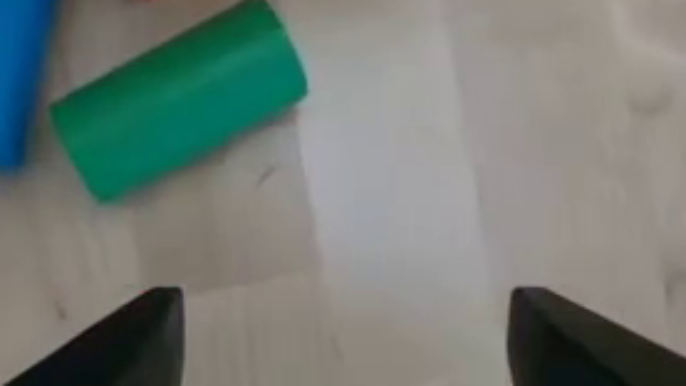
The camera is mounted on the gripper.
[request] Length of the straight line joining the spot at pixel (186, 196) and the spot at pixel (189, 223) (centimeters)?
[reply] 0.7 centimetres
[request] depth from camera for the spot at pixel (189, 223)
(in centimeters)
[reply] It's 21.7 centimetres away.
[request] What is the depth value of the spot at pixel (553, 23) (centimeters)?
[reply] It's about 23.4 centimetres away.
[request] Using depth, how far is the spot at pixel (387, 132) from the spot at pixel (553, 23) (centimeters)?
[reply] ~5.8 centimetres
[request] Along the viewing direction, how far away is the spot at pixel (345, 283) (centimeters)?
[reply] The camera is 22.0 centimetres from the spot at pixel (345, 283).
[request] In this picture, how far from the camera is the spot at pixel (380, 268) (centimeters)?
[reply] Maybe 22.1 centimetres.
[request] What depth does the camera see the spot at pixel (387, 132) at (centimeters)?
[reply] 22.5 centimetres from the camera.
